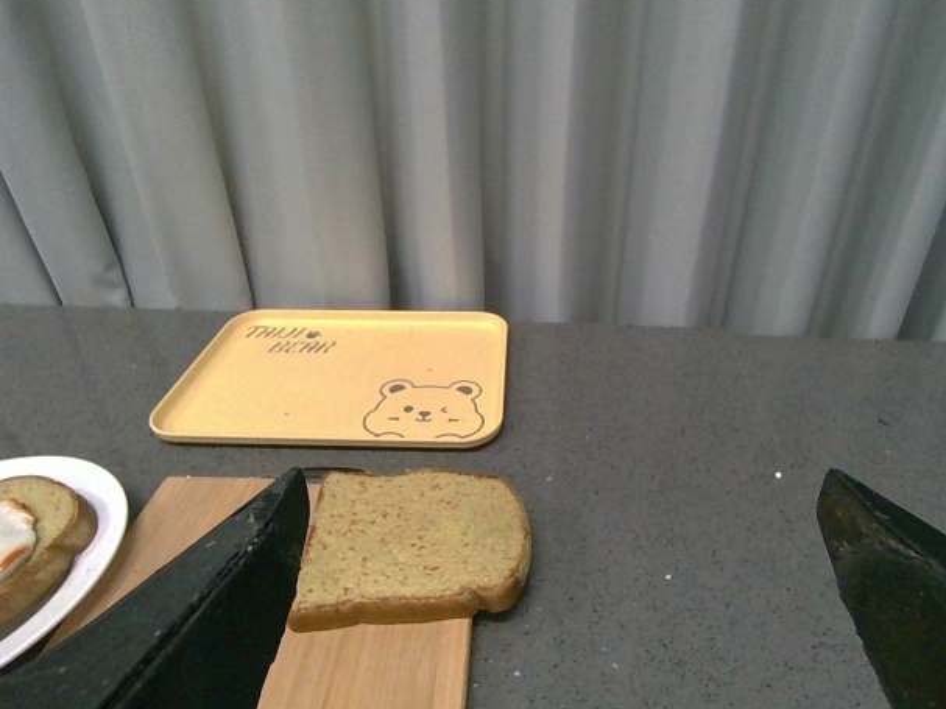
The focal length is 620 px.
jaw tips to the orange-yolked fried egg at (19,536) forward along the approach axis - 0.186 m.
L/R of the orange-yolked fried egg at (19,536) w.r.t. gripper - Left.
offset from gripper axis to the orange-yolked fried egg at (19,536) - Left: 0.297 m / down: 0.215 m.
